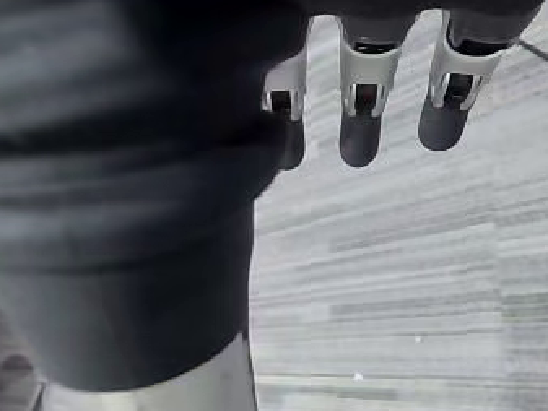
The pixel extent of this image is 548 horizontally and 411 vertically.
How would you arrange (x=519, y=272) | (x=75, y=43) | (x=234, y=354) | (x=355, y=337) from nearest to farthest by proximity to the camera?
(x=75, y=43) → (x=234, y=354) → (x=519, y=272) → (x=355, y=337)

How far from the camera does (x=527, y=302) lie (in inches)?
22.08

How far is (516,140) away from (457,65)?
54.6cm

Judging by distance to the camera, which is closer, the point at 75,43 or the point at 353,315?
the point at 75,43

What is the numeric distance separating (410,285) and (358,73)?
0.581m

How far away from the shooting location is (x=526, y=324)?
1.826 ft

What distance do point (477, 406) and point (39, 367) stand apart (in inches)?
24.74

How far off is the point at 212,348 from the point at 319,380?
764mm

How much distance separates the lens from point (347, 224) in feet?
2.625

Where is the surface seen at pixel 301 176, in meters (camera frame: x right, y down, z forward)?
(0.050, -0.053, 0.903)

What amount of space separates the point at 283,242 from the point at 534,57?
1.601ft

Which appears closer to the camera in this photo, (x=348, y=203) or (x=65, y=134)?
(x=65, y=134)

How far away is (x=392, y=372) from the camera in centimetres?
67.4

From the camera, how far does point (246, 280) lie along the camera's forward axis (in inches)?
2.52

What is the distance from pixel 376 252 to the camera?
0.744m

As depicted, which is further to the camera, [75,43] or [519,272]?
[519,272]

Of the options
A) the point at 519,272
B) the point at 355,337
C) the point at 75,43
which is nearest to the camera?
the point at 75,43

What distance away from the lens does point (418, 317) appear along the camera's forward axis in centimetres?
66.4

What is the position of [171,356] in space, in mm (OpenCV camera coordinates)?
(-12, 18, 56)

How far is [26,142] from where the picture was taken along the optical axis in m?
0.045

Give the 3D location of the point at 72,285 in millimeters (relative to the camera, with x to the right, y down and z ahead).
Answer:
(-20, 8, 50)

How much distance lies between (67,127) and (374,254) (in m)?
0.725

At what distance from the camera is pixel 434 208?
684mm
